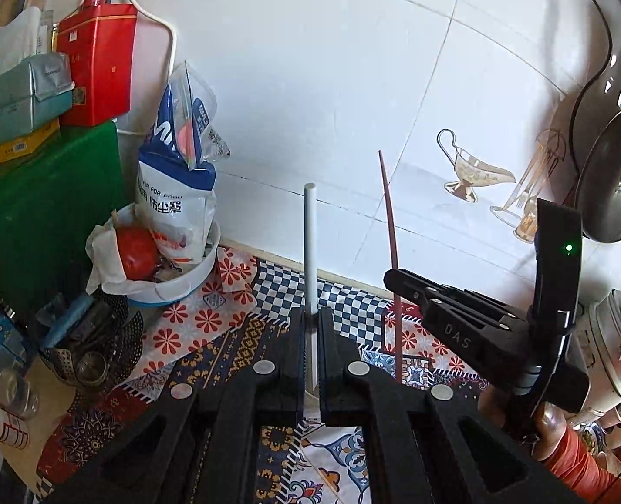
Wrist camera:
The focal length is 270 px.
> Okay, the red round fruit @ (139,250) versus the patterned cloth @ (234,347): which one's closer to the camera? Tell me briefly.
It looks like the red round fruit is nearer.
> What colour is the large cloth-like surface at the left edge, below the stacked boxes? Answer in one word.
Green
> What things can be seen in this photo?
There are two black grippers, a hand, a pale upright rod, a dark red stick, a patterned cloth, a plastic bag in a white basin, some boxes, a gravy boat and a dark pan against a tiled wall.
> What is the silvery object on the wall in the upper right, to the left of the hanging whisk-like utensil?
It is a metal gravy boat with a curved handle and a small foot.
> What's the distance from my viewpoint to the surface at (499,240)? Tell me briefly.
It's roughly 13.7 inches from the lens.
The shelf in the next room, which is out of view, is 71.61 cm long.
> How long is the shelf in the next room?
The shelf in the next room is 71.61 cm long.
> how far behind the white tiled wall @ (313,76), depth-wise, is the white bowl @ (191,280)? Tell me briefly.
My estimate is 2.3 inches.
